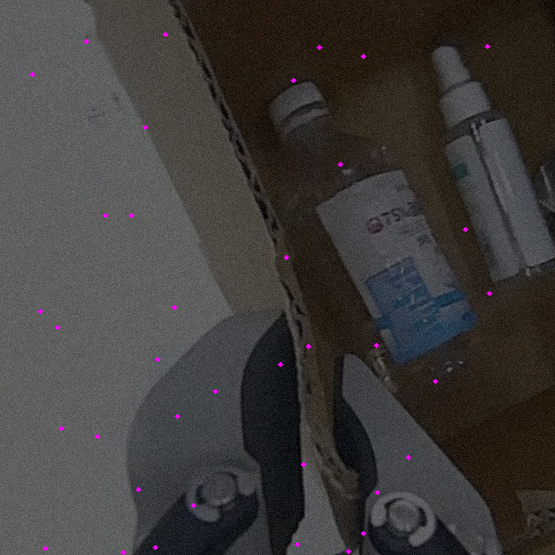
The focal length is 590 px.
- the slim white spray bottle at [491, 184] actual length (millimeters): 119
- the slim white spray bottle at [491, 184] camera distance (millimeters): 270
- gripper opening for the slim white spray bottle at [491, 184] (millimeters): 32
